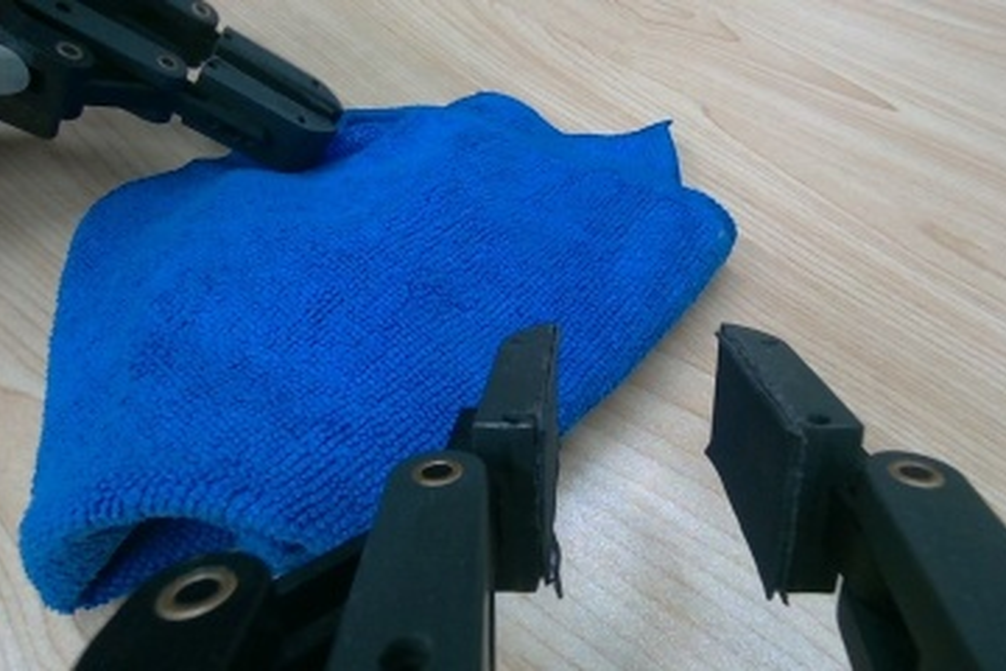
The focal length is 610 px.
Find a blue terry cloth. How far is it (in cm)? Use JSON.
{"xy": [292, 306], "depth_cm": 13.8}
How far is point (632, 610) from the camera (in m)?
0.14
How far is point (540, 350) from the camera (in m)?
0.09
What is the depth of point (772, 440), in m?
0.08
